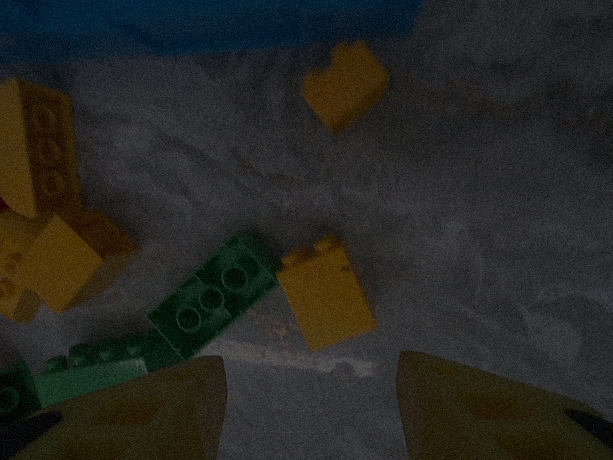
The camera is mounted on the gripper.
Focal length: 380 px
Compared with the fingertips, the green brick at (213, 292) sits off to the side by 4.8 centimetres to the left.
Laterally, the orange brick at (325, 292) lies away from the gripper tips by 0.7 centimetres to the right.
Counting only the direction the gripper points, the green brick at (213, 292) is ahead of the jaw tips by 8.7 centimetres.
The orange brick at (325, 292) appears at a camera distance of 16.0 centimetres.
